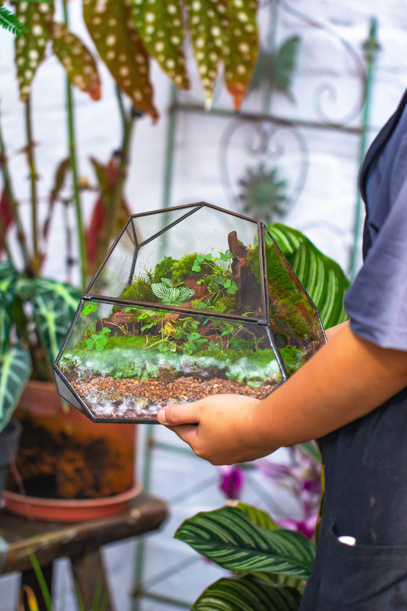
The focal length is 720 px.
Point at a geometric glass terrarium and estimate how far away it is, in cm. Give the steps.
Position in the image: (185, 318)
Edges: (55, 371), (293, 272)
Apparent size = sqrt((293 - 55)^2 + (371 - 272)^2) = 258 px
Actual size ≈ 24.6 cm
Depth = focal length * actual size / apparent size = 720 * 24.6 / 258 = 68.7 cm
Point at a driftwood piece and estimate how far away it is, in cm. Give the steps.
Position in the image: (245, 280)
Edges: (232, 231), (254, 316)
Apparent size = sqrt((254 - 232)^2 + (316 - 231)^2) = 88 px
Actual size ≈ 8.2 cm
Depth = focal length * actual size / apparent size = 720 * 8.2 / 88 = 67.1 cm
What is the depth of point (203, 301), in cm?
67.4
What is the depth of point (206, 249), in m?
0.683
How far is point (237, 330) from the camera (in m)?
0.667
